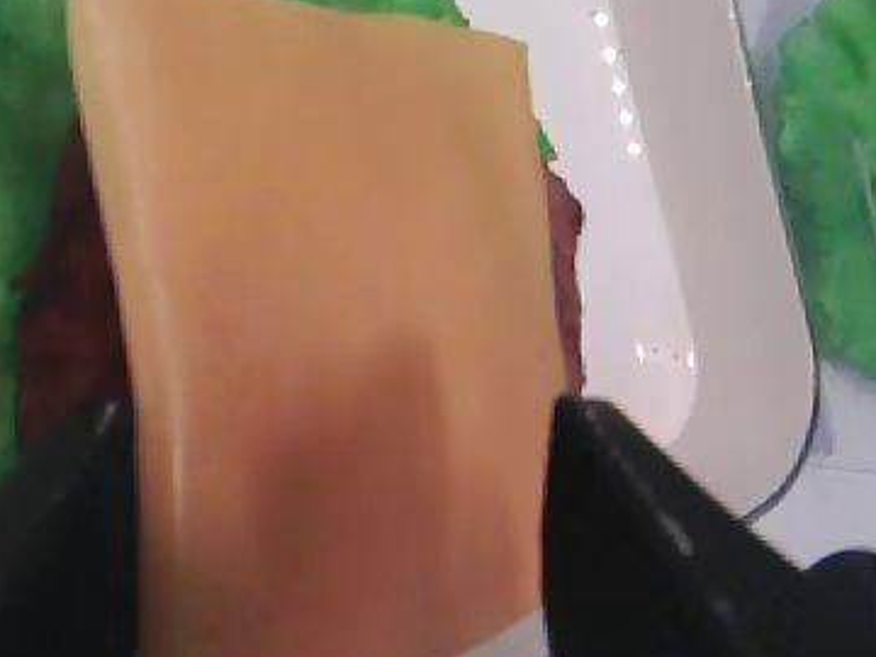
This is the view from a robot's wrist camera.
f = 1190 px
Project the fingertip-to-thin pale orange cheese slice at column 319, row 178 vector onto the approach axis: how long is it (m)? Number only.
0.022
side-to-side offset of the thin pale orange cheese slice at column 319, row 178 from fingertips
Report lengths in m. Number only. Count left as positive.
+0.003
